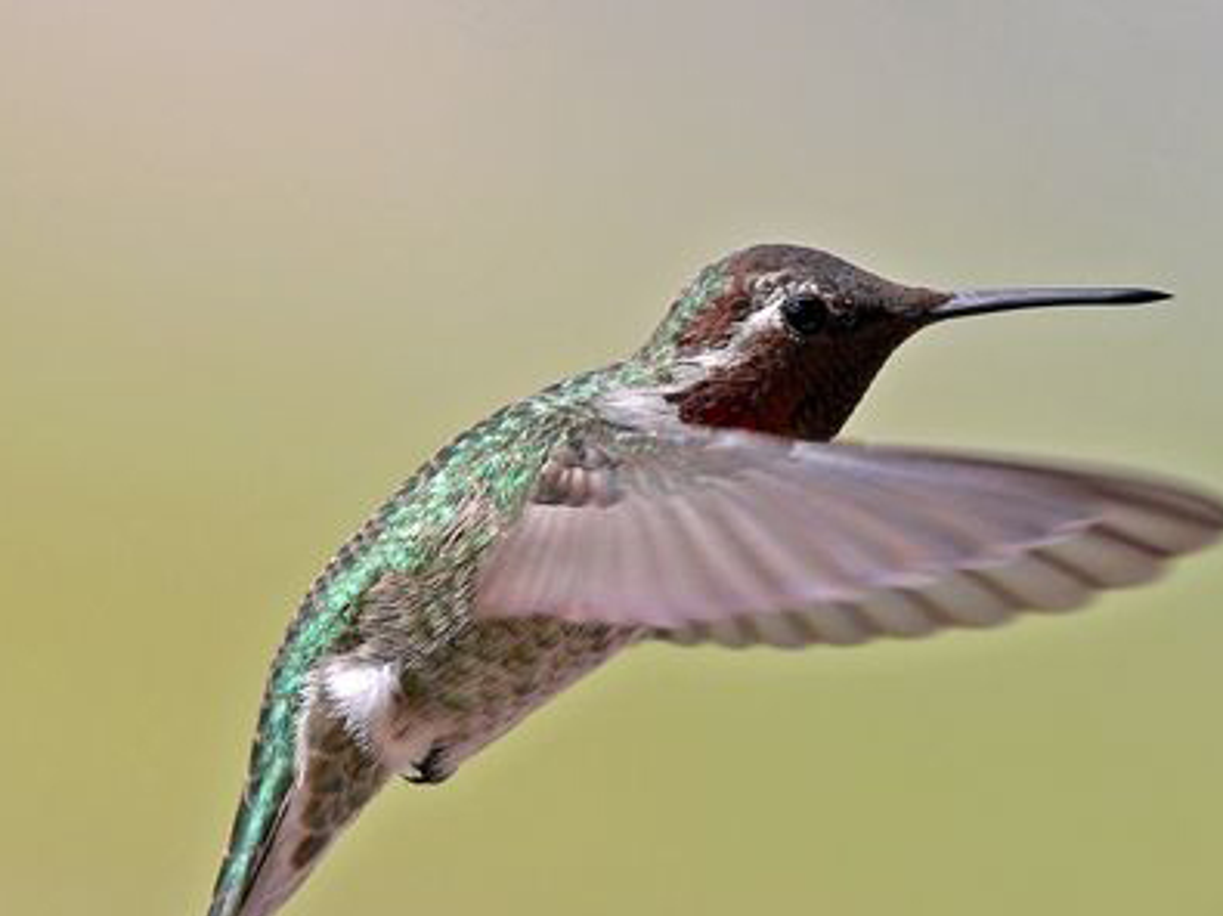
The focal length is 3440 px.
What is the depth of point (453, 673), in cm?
28.2
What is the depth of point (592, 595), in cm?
24.9
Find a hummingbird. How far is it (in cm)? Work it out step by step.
Position in the image: (661, 552)
Edge pixels: (252, 747), (1162, 292)
Span in the image = √((1162 - 252)² + (747 - 292)²) = 1017 px
Actual span ≈ 8.1 cm
Depth = focal length · actual span / span in the image = 3440 · 8.1 / 1017 = 27.4 cm
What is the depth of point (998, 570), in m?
0.232
